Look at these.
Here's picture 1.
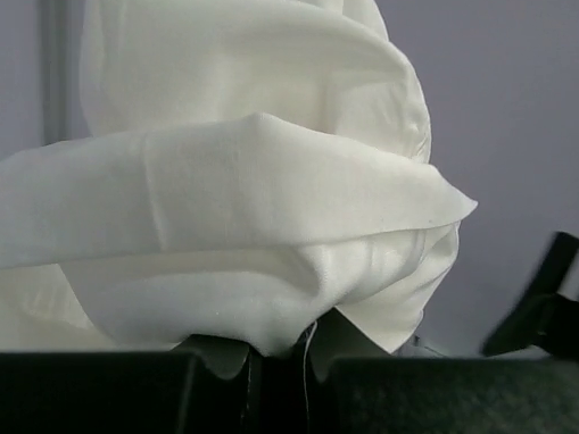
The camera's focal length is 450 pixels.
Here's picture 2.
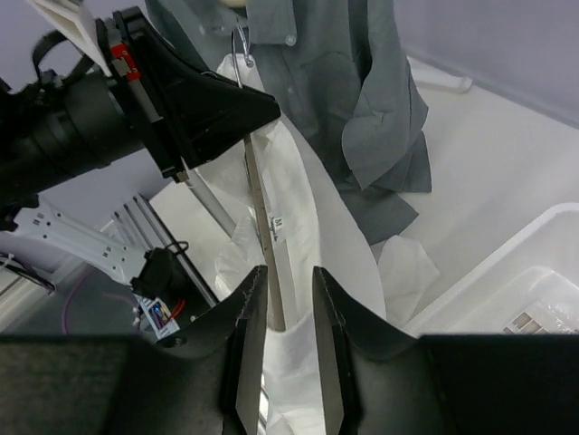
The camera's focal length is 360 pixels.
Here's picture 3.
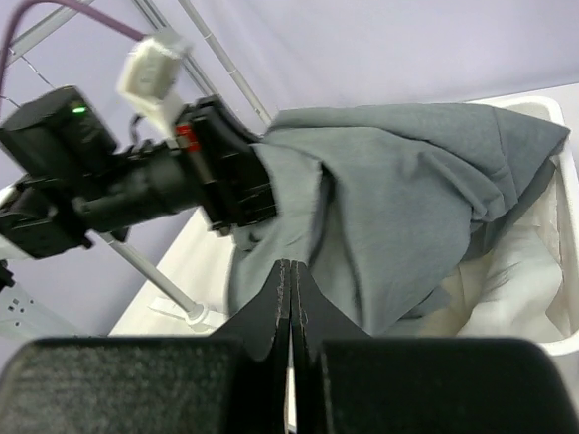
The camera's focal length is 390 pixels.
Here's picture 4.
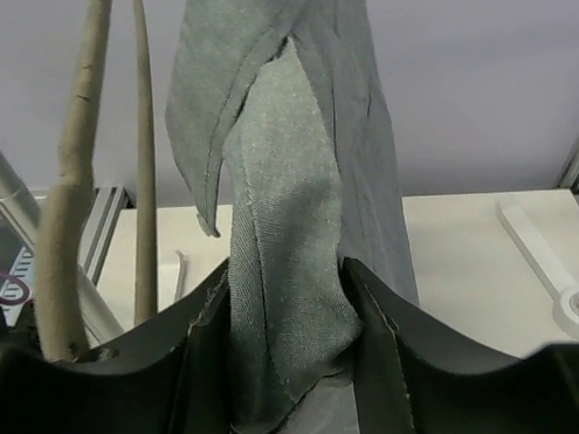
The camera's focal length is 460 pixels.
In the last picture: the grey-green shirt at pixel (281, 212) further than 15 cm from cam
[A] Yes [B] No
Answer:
B
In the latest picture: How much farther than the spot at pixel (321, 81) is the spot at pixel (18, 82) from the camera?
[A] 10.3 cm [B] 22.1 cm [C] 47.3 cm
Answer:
C
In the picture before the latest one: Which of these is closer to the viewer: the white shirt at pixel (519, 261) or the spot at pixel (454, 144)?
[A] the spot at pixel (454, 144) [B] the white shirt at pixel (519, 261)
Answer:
A
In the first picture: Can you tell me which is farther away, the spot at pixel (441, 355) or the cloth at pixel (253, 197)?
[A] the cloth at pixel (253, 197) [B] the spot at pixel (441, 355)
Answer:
B
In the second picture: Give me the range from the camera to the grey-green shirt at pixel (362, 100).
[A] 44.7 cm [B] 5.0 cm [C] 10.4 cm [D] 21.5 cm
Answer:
A
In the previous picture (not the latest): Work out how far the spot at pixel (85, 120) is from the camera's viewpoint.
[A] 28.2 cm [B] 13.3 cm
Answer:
A
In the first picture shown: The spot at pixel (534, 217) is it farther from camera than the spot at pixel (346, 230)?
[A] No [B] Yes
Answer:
B
